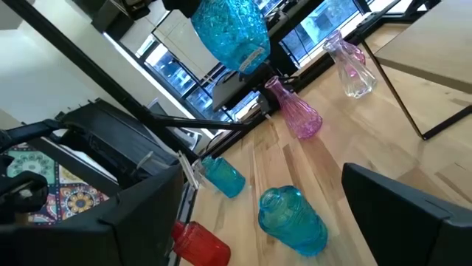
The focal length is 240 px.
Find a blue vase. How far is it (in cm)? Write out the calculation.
Location: (290, 222)
Endpoints: (273, 236), (311, 207)
Size in pixels = sqrt((311 - 273)^2 + (236 - 207)^2) = 48 px
Real size ≈ 6.1 cm
Depth = focal length * real size / size in pixels = 240 * 6.1 / 48 = 30.5 cm
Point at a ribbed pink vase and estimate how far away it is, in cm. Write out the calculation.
Location: (304, 119)
Endpoints: (269, 80), (314, 133)
Size in pixels = sqrt((314 - 269)^2 + (133 - 80)^2) = 70 px
Real size ≈ 15.1 cm
Depth = focal length * real size / size in pixels = 240 * 15.1 / 70 = 51.8 cm
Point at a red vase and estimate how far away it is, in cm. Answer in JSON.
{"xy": [199, 247], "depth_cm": 40.3}
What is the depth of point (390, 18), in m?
0.63
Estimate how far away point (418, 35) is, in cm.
23.6
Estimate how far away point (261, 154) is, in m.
0.63
